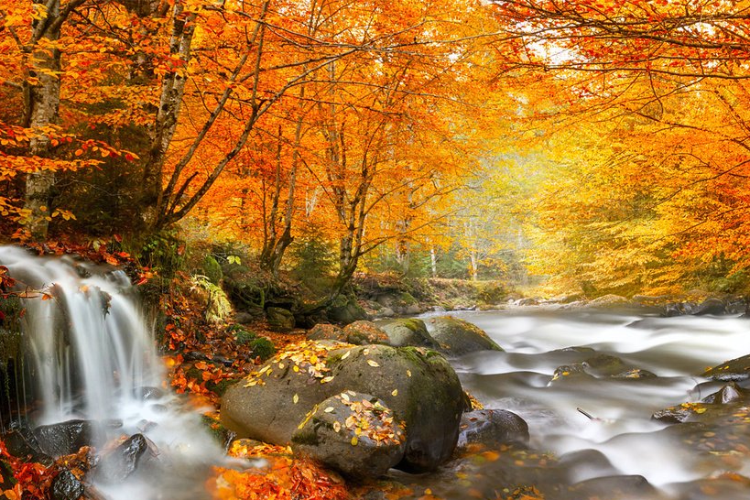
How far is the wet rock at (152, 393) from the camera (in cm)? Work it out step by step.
Endpoints: (134, 394), (164, 392)
True size ≈ 34.2 cm
Size in pixels = √((164 − 134)² + (394 − 392)²) = 30 px
Focal length ≈ 470 px
Distance from the camera = focal length × true size / size in pixels = 470 × 34.2 / 30 = 535.8 cm
